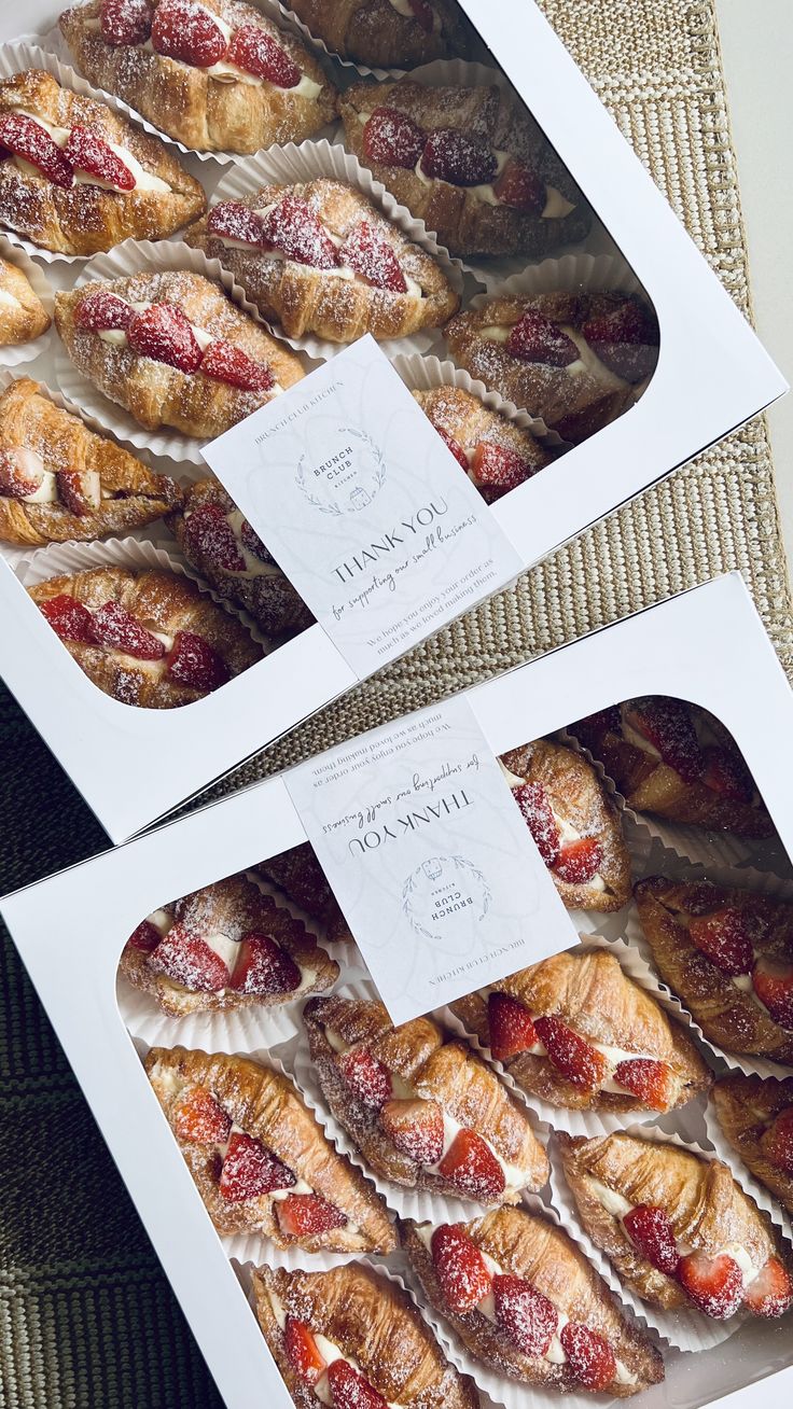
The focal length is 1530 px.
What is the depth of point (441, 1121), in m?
0.577
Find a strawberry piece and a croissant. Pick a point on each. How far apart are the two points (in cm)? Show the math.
Strawberry piece: pixel (459, 1267), depth ≈ 57.7 cm
Croissant: pixel (325, 262), depth ≈ 58.3 cm
Gap across the image ≈ 38.3 cm
Depth gap = 58.3 − 57.7 = 0.6 cm
Straight-line distance = √(gap across the image² + depth gap²) = √(38.3² + 0.6²) = 38.3 cm
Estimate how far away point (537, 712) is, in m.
0.553
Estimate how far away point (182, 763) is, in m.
0.550
